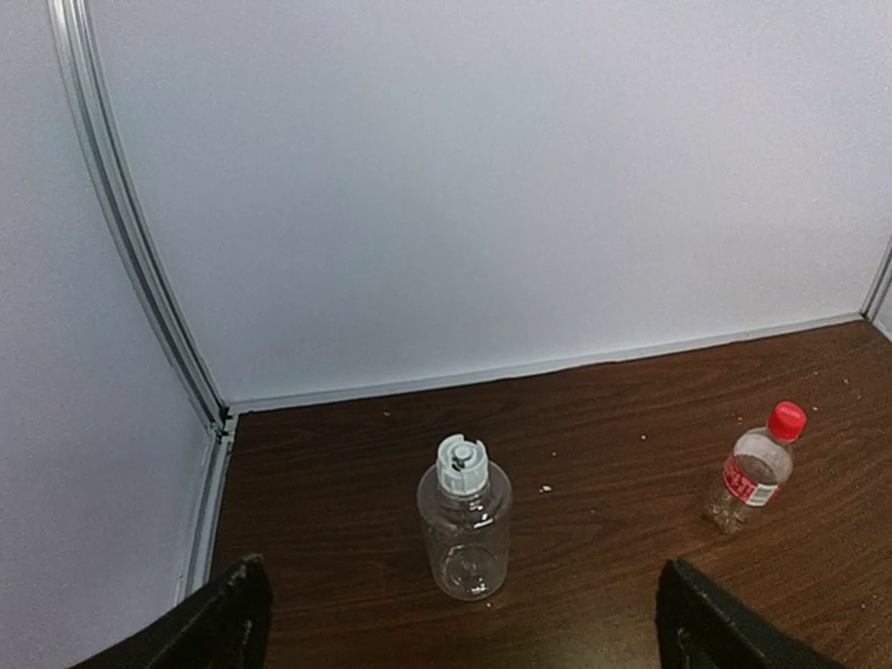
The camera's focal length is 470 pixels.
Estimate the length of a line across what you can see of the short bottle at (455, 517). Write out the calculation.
Real span: about 6.1 cm
Opposite edges: (421, 517), (509, 517)
Span in pixels = 509 - 421 = 88 px
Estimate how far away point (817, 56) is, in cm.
40.6
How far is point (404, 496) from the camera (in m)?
0.470
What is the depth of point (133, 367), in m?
0.410
